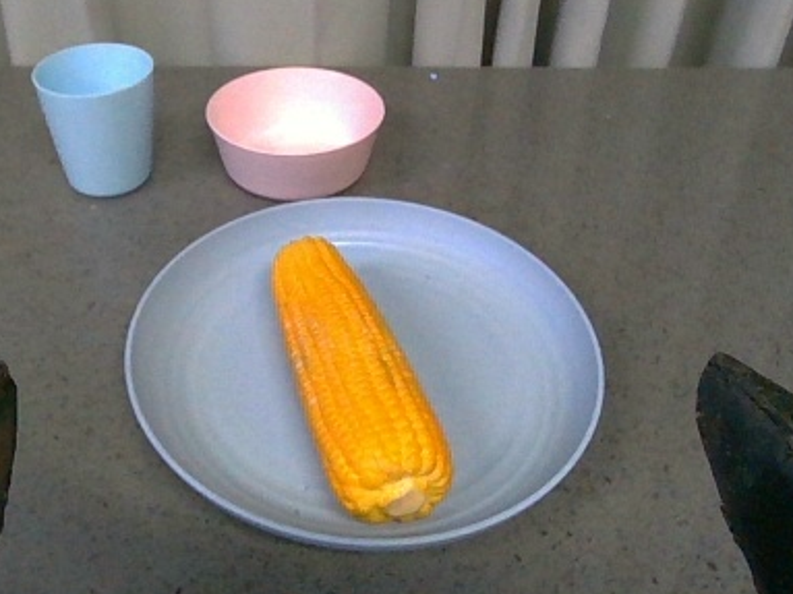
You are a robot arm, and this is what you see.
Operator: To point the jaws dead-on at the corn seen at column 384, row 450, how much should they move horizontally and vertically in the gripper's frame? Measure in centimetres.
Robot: The in-plane displacement from the gripper axis to the corn seen at column 384, row 450 amounts to 3.0 centimetres right and 18.2 centimetres down.
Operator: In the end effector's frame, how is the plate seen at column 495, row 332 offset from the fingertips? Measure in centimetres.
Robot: The gripper should go 10.1 centimetres right, 20.8 centimetres down and 26.3 centimetres forward.
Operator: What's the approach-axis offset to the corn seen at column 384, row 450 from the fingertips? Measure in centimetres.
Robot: 15.8 centimetres more.
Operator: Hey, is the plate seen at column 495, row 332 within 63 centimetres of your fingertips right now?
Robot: Yes.
